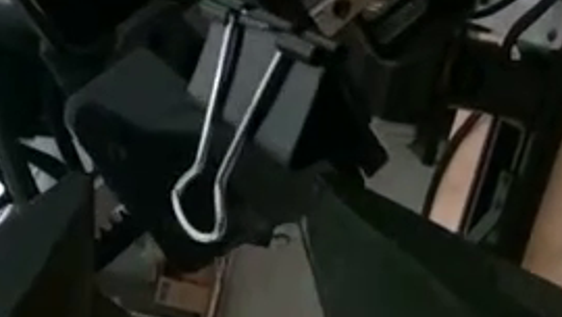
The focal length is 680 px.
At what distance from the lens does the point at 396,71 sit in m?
0.513

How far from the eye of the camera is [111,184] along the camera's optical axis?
0.563ft

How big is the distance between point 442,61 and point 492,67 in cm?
4.0

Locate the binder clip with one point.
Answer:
(225, 124)

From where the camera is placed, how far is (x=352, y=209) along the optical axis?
0.094m

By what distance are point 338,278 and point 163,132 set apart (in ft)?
0.253

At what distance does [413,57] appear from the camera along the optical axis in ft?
0.744

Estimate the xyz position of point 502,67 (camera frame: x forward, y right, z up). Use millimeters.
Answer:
(540, 160, 69)

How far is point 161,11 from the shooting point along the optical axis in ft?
0.654

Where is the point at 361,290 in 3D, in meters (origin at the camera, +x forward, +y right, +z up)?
(0.092, 0.009, -0.017)

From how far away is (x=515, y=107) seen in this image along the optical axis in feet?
1.796

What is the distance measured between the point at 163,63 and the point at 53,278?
0.105 m

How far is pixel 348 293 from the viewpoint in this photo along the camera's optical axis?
9.5cm

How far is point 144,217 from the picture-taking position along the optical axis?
0.565 feet
